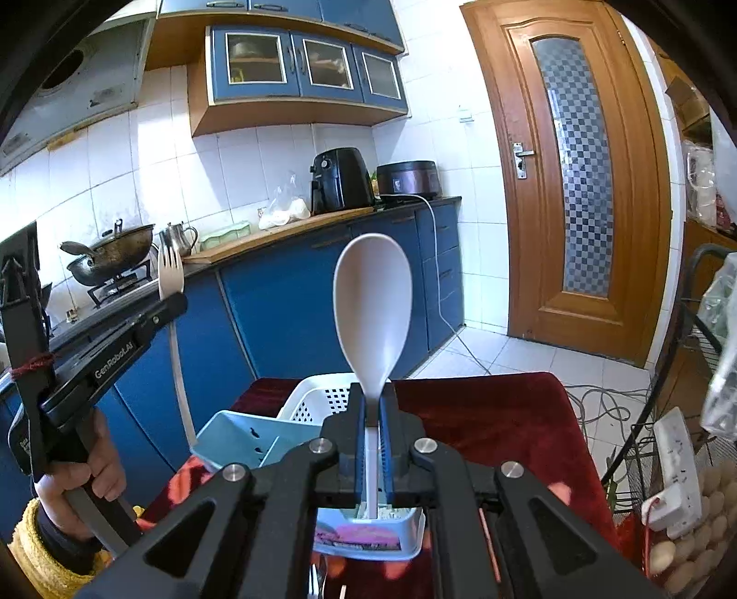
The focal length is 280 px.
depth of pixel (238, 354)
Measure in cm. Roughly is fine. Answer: ~71 centimetres.
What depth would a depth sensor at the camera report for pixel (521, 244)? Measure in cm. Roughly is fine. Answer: ~122 centimetres.
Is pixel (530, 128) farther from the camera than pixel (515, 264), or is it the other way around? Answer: Pixel (515, 264).
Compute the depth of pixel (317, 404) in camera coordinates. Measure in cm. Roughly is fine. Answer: ~37 centimetres.
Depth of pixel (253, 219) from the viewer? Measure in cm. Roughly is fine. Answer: ~114 centimetres.
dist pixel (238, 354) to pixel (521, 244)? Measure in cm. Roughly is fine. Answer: ~130 centimetres.
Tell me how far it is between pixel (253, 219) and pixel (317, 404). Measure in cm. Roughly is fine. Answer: ~106 centimetres.
